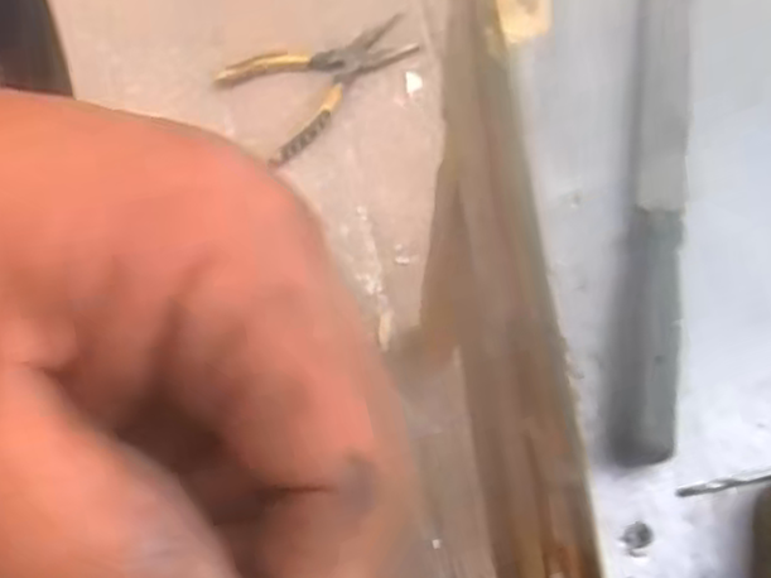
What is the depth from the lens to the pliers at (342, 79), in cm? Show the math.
Edge pixels: (268, 156), (421, 49)
Real span across the line of sight: about 17.3 cm
Span in pixels = sqrt((421 - 268)^2 + (156 - 49)^2) = 187 px
Focal length: about 890 px
Distance from the camera = focal length * real span / span in pixels = 890 * 17.3 / 187 = 82.3 cm
